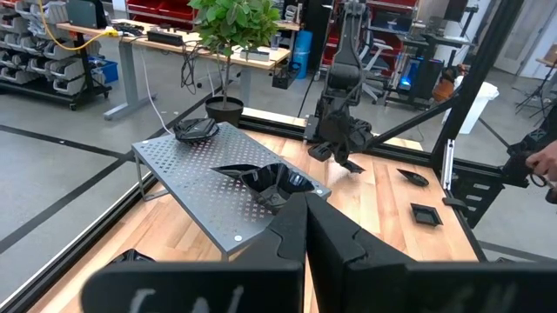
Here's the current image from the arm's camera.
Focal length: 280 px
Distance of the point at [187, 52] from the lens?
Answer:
211 cm or so.
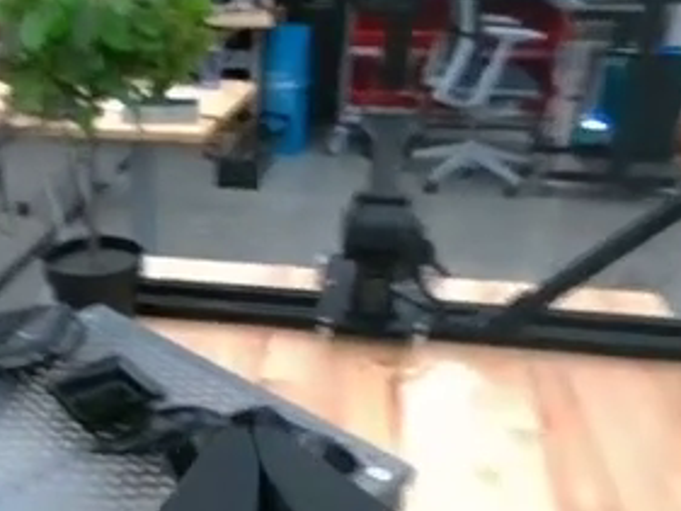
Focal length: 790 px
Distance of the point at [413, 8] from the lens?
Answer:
85 cm or so.
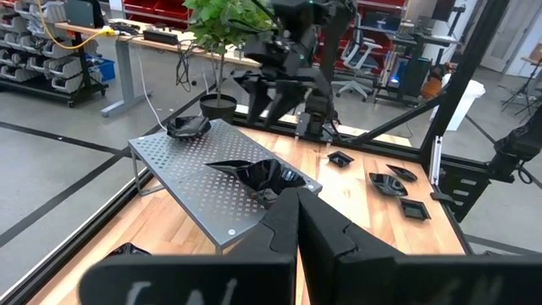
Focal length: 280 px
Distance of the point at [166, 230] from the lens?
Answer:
53 cm or so.
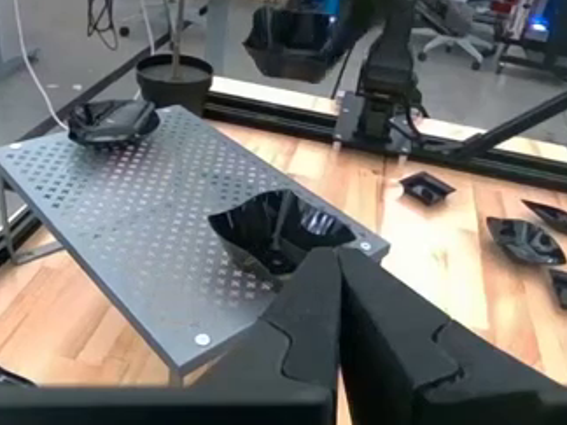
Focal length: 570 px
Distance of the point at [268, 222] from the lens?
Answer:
45 cm or so.
